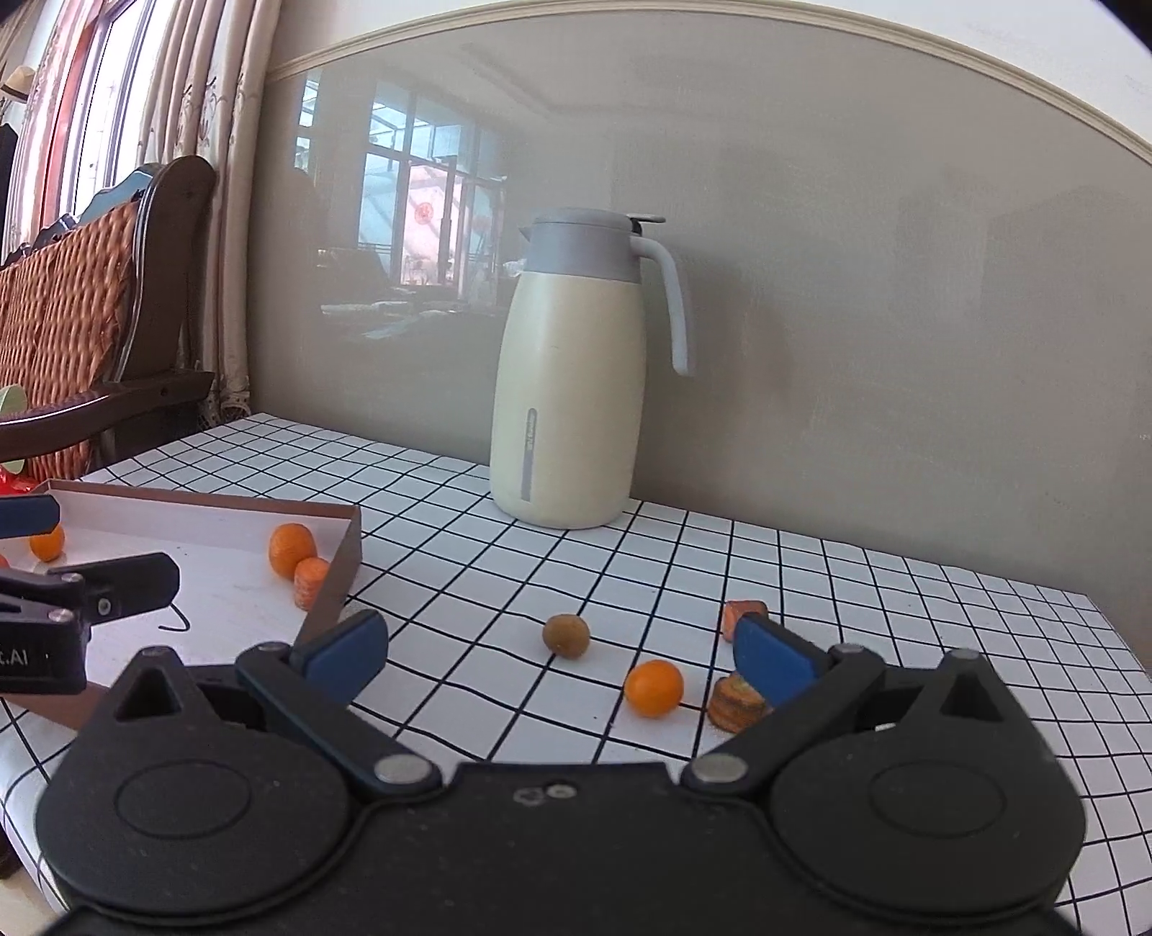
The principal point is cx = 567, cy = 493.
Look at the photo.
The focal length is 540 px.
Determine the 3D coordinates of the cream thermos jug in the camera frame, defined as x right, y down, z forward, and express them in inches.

[0.3, -3.6, 16.7]

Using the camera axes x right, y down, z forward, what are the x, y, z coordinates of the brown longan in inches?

[0.1, 3.3, 12.0]

